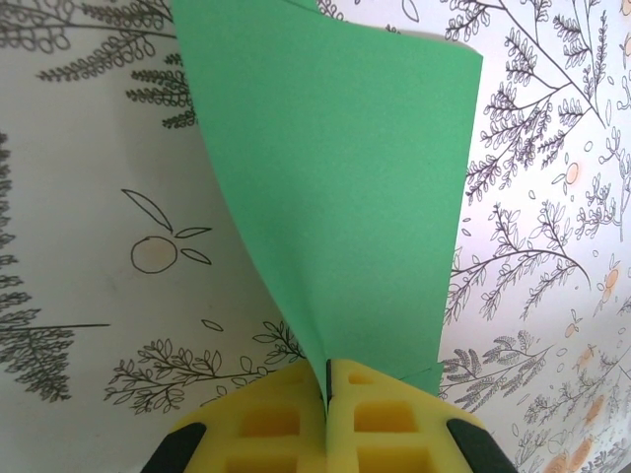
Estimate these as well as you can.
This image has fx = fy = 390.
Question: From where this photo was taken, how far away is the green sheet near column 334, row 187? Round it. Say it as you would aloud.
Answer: nine centimetres

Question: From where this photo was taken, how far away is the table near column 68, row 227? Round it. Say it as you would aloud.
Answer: seven centimetres

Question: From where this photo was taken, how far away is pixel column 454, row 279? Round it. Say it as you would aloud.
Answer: thirteen centimetres

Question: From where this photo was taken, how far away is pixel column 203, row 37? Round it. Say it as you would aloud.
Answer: seven centimetres

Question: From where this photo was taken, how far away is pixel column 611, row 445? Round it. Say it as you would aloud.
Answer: thirty-one centimetres

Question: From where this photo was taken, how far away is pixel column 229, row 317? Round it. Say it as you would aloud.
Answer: nine centimetres

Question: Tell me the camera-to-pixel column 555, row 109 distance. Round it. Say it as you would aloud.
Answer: fourteen centimetres

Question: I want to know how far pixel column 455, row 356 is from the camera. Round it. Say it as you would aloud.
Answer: fifteen centimetres

